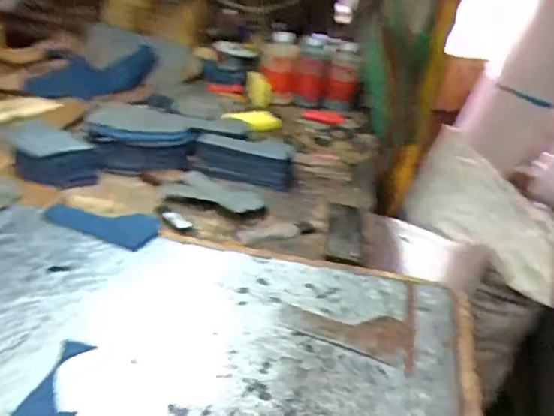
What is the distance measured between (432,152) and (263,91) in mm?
481

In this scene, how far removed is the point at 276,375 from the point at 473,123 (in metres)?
1.869

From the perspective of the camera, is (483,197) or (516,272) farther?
(483,197)

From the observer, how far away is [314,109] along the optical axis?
4.008ft

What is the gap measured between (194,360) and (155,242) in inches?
7.79

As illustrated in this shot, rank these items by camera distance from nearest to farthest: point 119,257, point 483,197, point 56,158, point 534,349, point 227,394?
point 227,394 < point 119,257 < point 56,158 < point 483,197 < point 534,349

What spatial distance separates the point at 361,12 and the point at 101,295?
1558 mm

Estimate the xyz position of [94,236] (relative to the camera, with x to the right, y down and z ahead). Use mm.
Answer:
(-225, 35, 668)

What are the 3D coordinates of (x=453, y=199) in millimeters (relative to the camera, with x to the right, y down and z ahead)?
(418, -20, 1277)

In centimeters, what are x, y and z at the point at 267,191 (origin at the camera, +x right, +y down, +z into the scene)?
(-1.4, -2.5, 83.2)

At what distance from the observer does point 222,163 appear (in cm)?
87.0

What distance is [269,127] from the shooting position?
1125 millimetres

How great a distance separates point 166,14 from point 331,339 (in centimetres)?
98.6

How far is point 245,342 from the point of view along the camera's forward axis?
54.5 centimetres

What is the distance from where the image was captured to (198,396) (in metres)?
0.486

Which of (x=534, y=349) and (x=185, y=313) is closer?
(x=185, y=313)

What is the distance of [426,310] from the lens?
600 mm

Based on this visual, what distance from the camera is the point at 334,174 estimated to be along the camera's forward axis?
99.2 cm

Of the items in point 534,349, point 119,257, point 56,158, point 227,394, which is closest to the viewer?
point 227,394

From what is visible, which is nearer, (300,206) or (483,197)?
(300,206)

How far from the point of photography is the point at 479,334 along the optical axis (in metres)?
1.320

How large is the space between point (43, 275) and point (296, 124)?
69.0 cm

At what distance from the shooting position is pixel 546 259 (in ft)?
3.832
